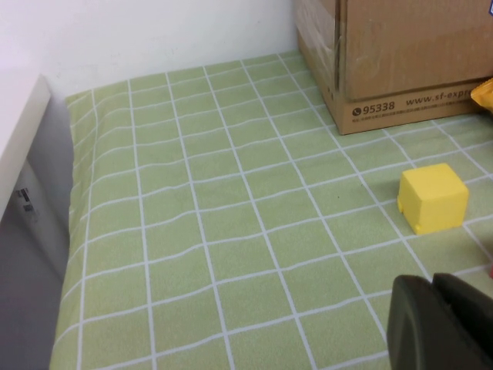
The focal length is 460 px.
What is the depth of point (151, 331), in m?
0.326
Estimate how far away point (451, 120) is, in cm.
47.7
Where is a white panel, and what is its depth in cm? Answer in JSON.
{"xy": [20, 147], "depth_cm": 52.4}
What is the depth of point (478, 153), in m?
0.433
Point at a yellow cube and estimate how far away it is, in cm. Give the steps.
Pixel: (433, 196)
Opposite edges: (397, 205), (467, 191)
Apparent span = √((467 - 397)² + (205 - 191)²) = 71 px
Actual span ≈ 5.6 cm
Distance = focal length · actual span / apparent span = 460 · 5.6 / 71 = 36.3 cm
